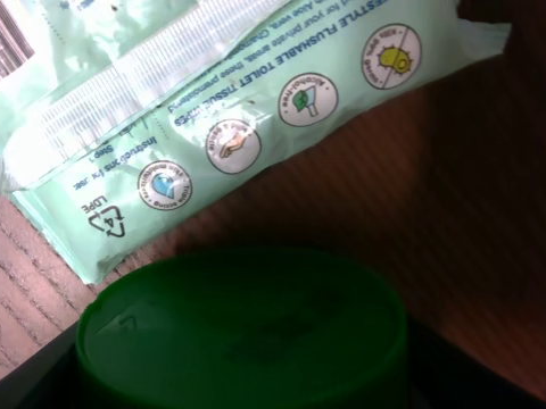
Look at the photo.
The range from the camera to pixel (405, 350) is 3 inches.
The range from the camera to pixel (250, 72) is 3 inches.
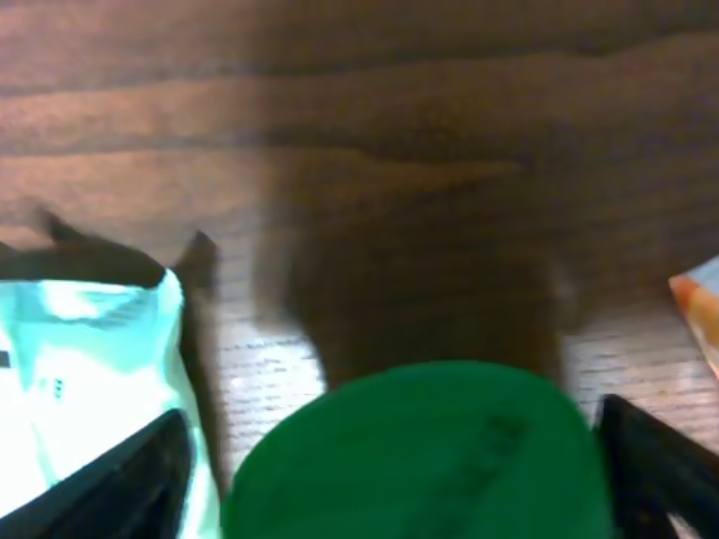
The range from the camera to pixel (484, 273) is 4 inches.
The range from the camera to pixel (342, 208) is 4 inches.
